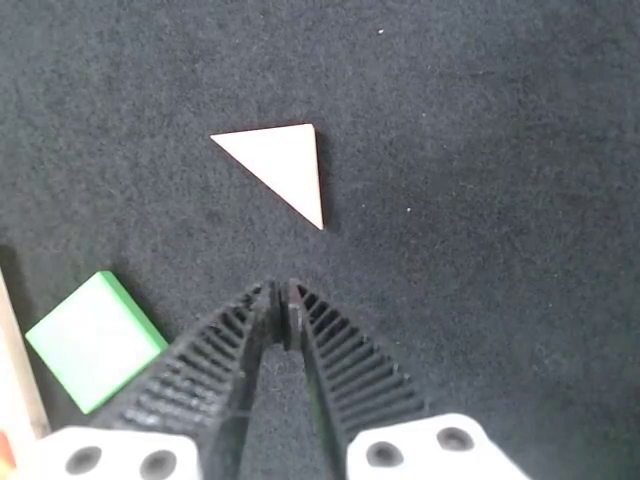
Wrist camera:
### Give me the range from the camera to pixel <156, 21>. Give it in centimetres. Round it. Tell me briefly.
Pixel <156, 21> is at a depth of 17 centimetres.

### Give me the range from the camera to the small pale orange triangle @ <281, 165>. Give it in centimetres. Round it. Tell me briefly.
The small pale orange triangle @ <281, 165> is at a depth of 16 centimetres.

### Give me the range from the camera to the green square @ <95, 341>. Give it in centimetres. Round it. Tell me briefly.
The green square @ <95, 341> is at a depth of 16 centimetres.

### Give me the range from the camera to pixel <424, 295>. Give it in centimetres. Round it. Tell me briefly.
Pixel <424, 295> is at a depth of 16 centimetres.

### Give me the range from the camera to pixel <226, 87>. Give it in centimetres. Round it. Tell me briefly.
Pixel <226, 87> is at a depth of 16 centimetres.

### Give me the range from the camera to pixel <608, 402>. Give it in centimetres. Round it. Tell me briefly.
Pixel <608, 402> is at a depth of 15 centimetres.

